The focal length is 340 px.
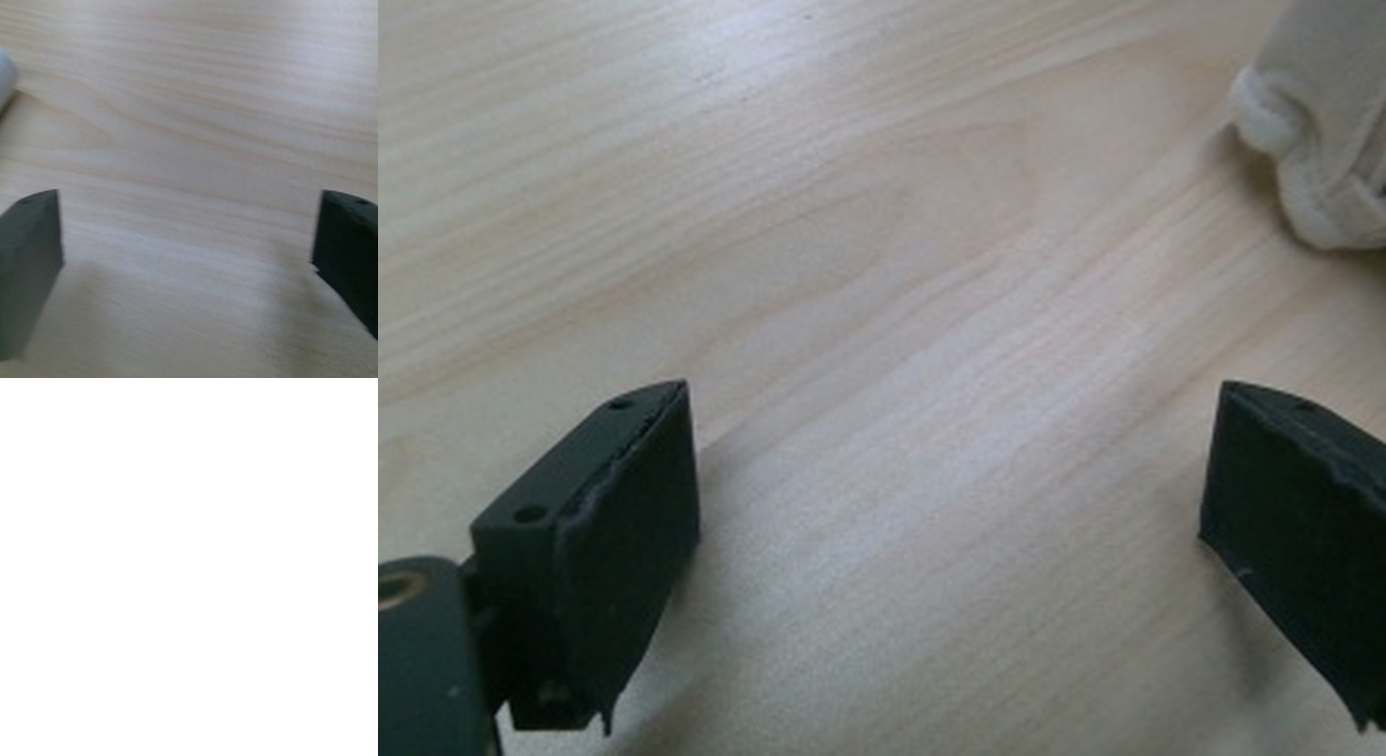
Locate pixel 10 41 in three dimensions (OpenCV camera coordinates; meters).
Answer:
(-0.090, -0.075, 0.165)

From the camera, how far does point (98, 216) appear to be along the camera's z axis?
12.2 cm

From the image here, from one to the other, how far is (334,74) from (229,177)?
0.075m

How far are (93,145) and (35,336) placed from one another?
0.238 feet

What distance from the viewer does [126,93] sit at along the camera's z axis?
5.93 inches

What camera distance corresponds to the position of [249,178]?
0.132 m

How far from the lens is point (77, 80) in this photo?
6.02 inches

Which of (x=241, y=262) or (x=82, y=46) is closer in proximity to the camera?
(x=241, y=262)

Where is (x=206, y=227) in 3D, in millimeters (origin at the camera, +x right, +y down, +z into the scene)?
(6, 14, 122)

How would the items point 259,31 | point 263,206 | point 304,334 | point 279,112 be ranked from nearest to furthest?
point 304,334 < point 263,206 < point 279,112 < point 259,31

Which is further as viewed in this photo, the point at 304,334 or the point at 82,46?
the point at 82,46

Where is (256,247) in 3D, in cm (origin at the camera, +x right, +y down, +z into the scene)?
(2.2, 2.0, 11.9)

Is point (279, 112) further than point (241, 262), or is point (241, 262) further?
point (279, 112)

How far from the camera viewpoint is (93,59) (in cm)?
16.0

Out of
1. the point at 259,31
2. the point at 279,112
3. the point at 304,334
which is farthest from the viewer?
the point at 259,31

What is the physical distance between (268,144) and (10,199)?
103mm

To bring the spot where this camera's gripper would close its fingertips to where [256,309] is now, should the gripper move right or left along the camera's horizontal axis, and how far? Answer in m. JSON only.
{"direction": "right", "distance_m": 0.023}

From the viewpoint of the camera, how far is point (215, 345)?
104 millimetres

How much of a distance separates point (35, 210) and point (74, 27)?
5.16 inches

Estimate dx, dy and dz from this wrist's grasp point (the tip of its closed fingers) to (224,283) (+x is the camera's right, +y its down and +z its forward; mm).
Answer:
(13, 24, 0)

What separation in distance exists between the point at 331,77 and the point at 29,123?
0.135 m

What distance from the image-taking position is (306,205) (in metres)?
0.128

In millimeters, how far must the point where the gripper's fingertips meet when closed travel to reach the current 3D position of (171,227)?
12

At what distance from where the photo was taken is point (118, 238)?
0.387 ft

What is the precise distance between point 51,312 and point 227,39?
14.4 centimetres

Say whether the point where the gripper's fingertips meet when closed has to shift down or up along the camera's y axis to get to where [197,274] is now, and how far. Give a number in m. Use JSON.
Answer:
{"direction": "down", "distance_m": 0.022}

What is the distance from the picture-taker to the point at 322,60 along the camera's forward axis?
0.165m
